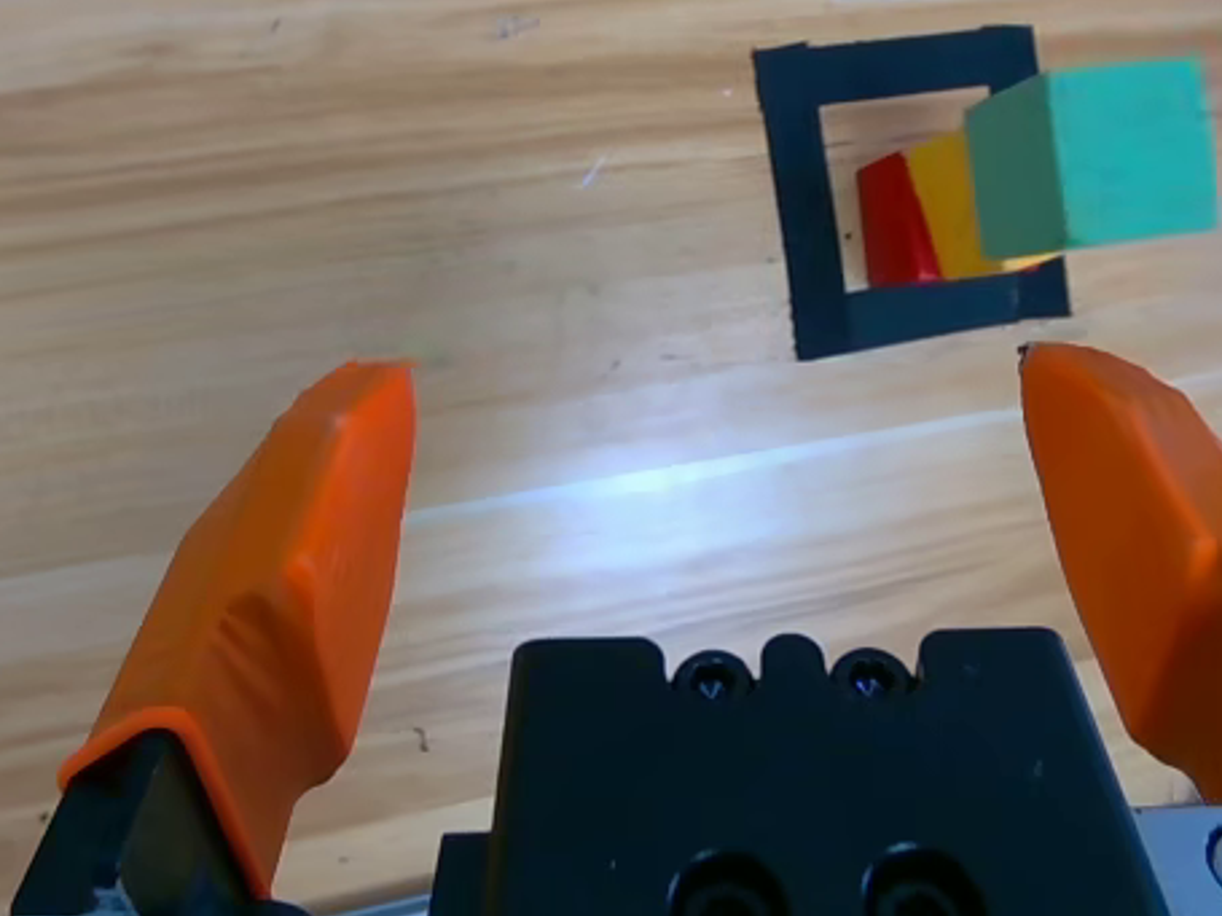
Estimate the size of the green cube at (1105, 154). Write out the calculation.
Real span ≈ 5.5 cm
Edge pixels: (974, 173), (1213, 139)
Apparent span = √((1213 − 974)² + (173 − 139)²) = 241 px
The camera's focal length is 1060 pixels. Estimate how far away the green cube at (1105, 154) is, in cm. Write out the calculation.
Depth = focal length × real span ÷ apparent span = 1060 × 5.5 ÷ 241 = 24.2 cm
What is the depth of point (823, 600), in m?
0.348
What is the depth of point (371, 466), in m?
0.120
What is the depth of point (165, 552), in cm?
31.0
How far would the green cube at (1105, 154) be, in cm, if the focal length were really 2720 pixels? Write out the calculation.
Depth = focal length × real span ÷ apparent span = 2720 × 5.5 ÷ 241 = 62.1 cm
